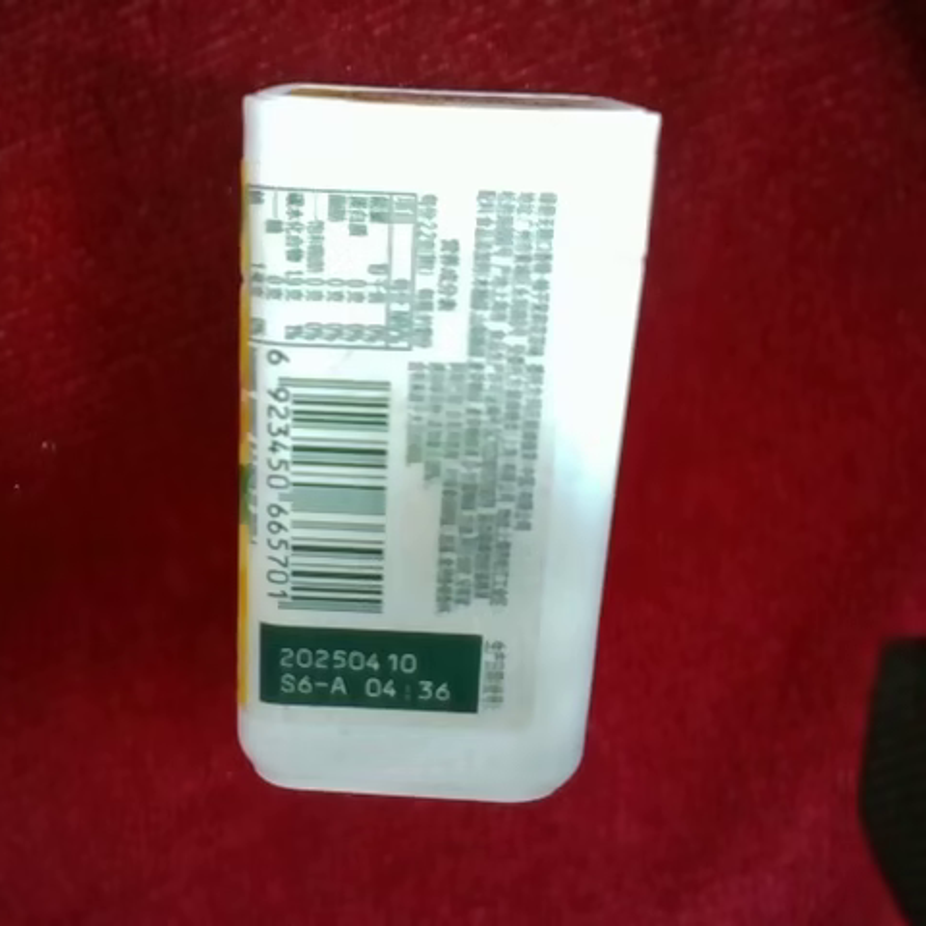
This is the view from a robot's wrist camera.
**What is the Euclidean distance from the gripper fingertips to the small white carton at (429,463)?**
My estimate: 1.1 in.

